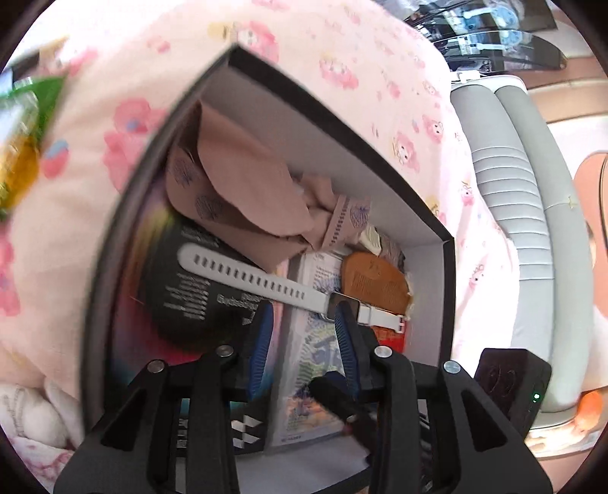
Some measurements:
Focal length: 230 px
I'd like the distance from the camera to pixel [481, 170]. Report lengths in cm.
The depth is 79.2cm.
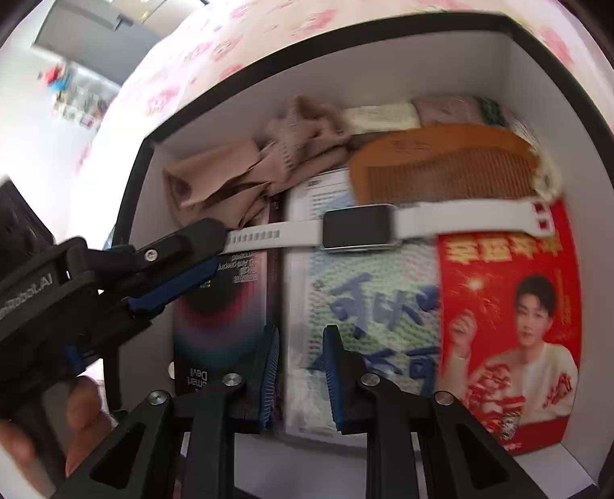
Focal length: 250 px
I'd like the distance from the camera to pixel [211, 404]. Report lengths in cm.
The depth is 5.8cm.
